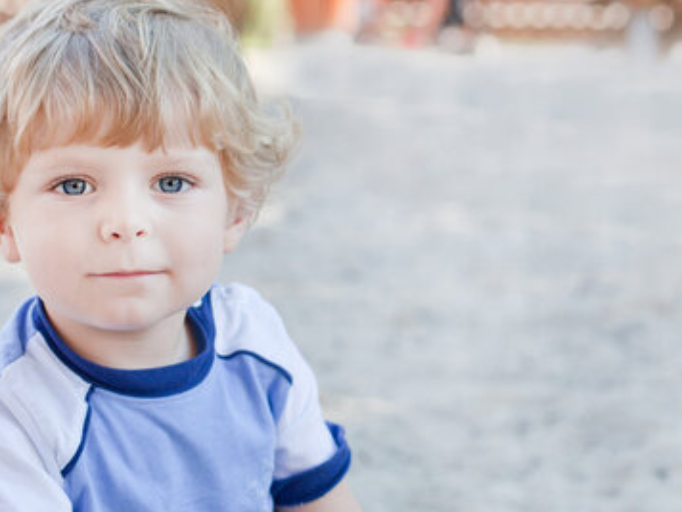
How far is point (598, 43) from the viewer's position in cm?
1317

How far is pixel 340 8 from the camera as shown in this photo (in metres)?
13.8

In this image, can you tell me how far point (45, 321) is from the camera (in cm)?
154

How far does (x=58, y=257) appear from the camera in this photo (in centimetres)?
146

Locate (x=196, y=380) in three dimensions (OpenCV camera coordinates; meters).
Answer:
(-0.16, 0.14, 1.56)

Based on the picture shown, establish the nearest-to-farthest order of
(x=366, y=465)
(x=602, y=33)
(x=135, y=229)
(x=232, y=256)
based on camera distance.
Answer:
(x=135, y=229) < (x=366, y=465) < (x=232, y=256) < (x=602, y=33)

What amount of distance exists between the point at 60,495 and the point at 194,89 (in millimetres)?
459

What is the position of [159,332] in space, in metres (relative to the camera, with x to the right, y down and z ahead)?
(-0.21, 0.09, 1.56)

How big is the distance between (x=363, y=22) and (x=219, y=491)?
12.1m

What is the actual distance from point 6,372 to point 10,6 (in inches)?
556

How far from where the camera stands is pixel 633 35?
11.0 metres

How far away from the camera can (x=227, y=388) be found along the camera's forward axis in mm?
1609

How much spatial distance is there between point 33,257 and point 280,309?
2.83 meters

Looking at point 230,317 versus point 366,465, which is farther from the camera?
point 366,465

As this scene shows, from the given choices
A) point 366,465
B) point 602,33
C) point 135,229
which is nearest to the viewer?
point 135,229

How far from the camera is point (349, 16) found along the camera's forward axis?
14.0m

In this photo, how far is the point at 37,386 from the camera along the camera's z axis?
1480mm

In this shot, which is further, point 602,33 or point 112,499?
point 602,33

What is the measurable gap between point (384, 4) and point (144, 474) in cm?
1338

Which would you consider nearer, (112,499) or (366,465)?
(112,499)

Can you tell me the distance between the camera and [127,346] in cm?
155

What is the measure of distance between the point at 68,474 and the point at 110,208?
29 cm

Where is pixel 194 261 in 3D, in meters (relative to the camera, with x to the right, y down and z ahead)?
(-0.16, 0.01, 1.49)
